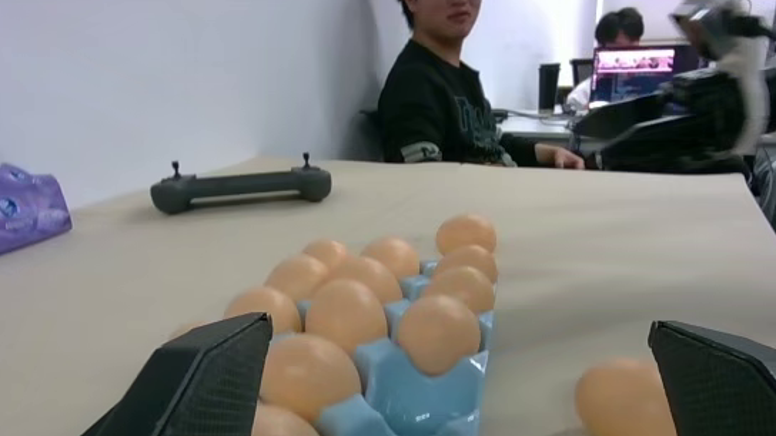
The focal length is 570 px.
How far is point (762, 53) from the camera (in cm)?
34.5
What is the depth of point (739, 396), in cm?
7.7
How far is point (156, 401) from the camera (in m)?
0.07
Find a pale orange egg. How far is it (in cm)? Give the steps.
Location: (344, 315)
Edges: (314, 298), (387, 334)
Apparent span = √((387 - 314)² + (334 - 298)²) = 81 px
Physical span ≈ 3.9 cm
Distance = focal length × physical span / apparent span = 570 × 3.9 / 81 = 27.4 cm
